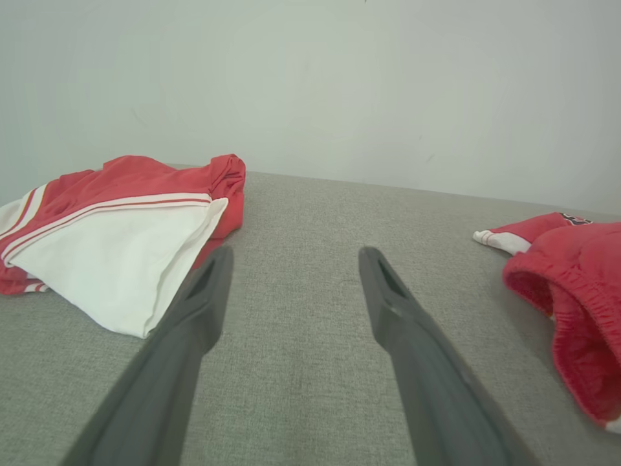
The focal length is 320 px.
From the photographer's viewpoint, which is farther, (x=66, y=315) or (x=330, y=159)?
(x=330, y=159)

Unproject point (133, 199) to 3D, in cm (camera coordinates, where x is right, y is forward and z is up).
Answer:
(-15.3, 26.2, 2.9)

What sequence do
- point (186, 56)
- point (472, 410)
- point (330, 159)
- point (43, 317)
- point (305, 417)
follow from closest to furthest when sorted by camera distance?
1. point (472, 410)
2. point (305, 417)
3. point (43, 317)
4. point (186, 56)
5. point (330, 159)

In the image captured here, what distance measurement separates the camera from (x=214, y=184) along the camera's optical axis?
31.5cm

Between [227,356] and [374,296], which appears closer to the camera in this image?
[374,296]

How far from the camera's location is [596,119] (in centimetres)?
61.3

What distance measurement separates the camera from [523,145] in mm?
635

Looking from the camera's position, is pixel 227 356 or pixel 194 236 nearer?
pixel 227 356

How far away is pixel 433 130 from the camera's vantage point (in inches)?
24.14

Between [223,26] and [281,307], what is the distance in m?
0.50

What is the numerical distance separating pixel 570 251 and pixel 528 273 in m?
0.03

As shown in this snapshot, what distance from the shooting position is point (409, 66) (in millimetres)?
552

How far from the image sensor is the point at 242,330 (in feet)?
0.72

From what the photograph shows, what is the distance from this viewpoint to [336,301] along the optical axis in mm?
249

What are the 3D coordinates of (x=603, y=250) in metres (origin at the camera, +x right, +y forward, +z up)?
(0.197, 0.224, -0.012)

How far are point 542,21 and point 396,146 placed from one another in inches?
11.71

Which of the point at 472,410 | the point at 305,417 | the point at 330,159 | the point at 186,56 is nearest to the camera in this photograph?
the point at 472,410

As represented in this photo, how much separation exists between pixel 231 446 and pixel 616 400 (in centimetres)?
23.6

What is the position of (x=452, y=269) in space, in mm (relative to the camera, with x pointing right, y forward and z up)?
(127, 298, -33)

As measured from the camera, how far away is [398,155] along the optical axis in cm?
63.8

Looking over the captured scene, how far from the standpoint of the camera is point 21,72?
20.75 inches

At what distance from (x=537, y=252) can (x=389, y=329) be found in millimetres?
226

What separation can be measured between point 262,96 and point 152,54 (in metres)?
0.21
